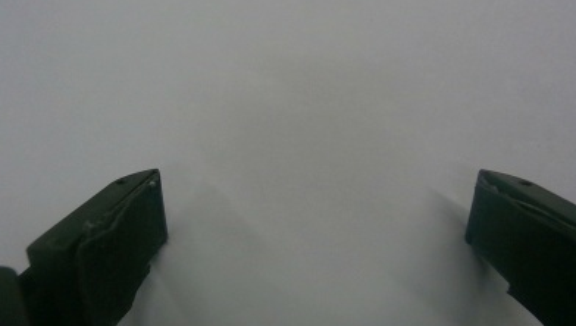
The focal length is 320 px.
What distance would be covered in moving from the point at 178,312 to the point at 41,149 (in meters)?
0.082

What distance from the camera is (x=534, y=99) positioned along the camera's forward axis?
12.5 centimetres

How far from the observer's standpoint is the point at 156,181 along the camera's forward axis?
3.37 inches

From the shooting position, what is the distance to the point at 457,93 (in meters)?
0.126

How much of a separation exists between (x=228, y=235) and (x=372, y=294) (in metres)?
0.049

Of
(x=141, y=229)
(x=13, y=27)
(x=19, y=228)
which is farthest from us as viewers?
(x=13, y=27)

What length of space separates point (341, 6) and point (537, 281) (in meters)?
0.131

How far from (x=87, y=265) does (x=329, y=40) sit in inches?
4.79

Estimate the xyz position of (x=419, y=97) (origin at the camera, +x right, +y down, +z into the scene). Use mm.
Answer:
(52, -26, 125)

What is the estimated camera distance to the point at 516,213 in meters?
0.070

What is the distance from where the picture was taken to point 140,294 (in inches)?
3.96

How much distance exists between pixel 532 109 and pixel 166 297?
0.492 feet

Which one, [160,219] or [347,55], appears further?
[347,55]

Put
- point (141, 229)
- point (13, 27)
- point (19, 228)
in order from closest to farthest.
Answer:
point (141, 229) < point (19, 228) < point (13, 27)

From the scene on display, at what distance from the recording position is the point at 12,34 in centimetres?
14.7

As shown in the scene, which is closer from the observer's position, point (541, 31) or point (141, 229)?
point (141, 229)

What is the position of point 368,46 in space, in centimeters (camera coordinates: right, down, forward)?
(3.5, -5.0, 13.8)

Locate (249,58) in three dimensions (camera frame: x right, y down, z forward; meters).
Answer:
(-0.017, -0.045, 0.136)

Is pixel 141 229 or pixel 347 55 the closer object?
pixel 141 229

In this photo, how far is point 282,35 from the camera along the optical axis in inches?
5.55

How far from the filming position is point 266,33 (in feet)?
0.466

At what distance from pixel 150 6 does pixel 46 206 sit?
102 millimetres

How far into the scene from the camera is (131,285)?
0.244ft
